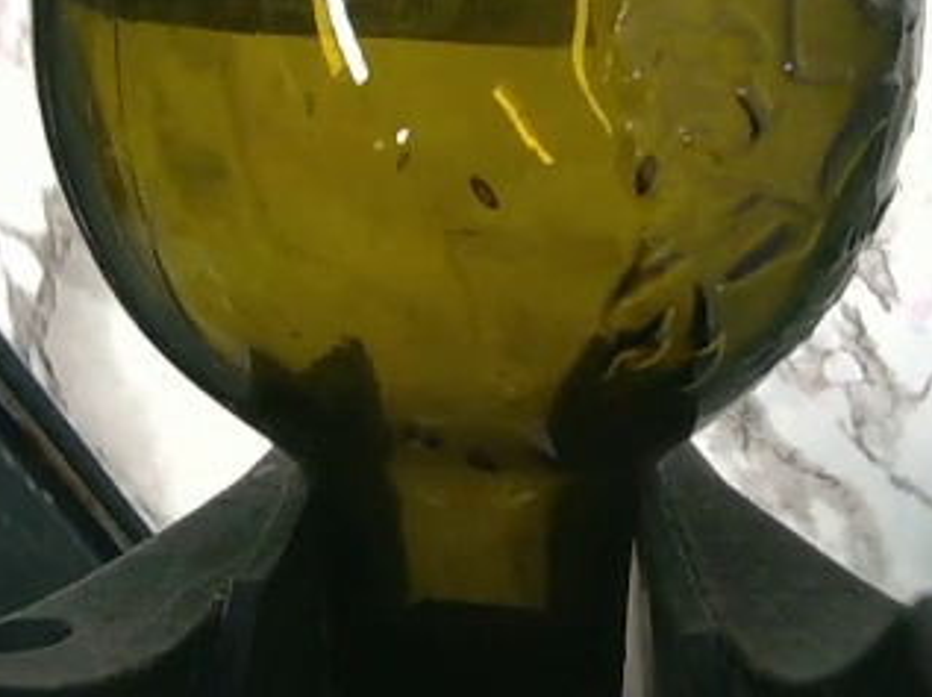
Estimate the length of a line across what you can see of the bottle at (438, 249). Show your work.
Physical size: about 5.8 cm
Endpoints: (95, 249), (854, 249)
Size in pixels = 854 - 95 = 759 px
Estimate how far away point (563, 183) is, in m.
0.074
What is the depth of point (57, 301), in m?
0.313
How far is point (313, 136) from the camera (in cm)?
7.3
